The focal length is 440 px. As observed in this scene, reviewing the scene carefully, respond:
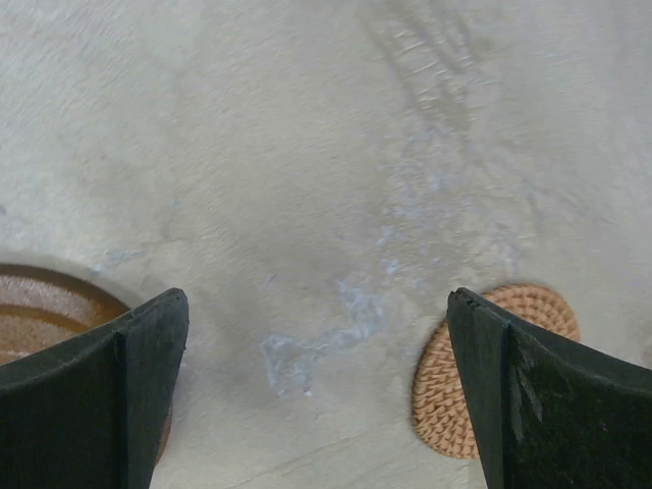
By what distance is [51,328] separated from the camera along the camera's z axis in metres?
0.145

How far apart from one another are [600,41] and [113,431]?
0.754 ft

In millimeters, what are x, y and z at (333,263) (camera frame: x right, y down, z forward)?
(3, 8, 181)

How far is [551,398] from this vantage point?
83 mm

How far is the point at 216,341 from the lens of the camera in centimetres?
17.4

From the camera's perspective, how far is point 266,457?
0.198 metres

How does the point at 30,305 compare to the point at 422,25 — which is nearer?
the point at 30,305

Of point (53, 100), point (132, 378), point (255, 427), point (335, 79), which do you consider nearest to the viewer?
point (132, 378)

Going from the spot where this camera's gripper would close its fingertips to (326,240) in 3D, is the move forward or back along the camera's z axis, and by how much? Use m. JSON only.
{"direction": "forward", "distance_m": 0.028}

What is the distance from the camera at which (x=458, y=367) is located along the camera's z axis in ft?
0.456

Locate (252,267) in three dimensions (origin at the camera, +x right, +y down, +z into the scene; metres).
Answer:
(-0.028, 0.009, 0.170)

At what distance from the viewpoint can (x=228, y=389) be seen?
7.17 inches

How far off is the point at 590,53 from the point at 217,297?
0.616 feet

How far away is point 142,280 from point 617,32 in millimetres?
222

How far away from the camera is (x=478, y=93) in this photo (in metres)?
0.180

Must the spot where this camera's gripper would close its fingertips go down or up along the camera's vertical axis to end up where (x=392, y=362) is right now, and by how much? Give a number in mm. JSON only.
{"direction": "down", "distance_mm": 37}

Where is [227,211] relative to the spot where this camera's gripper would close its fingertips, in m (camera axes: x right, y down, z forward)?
(-0.033, -0.030, 0.012)

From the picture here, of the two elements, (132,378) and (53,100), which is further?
(53,100)

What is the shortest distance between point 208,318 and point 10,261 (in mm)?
68

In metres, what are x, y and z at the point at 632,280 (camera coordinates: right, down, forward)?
(0.168, 0.020, 0.242)

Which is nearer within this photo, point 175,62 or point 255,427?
point 175,62

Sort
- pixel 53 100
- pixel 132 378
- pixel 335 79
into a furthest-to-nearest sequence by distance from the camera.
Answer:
pixel 335 79 > pixel 53 100 > pixel 132 378

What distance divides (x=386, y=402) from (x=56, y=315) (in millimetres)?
146

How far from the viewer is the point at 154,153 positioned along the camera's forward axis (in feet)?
0.485

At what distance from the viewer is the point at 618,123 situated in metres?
0.207

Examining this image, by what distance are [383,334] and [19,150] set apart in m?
0.153

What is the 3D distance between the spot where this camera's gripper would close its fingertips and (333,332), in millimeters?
46
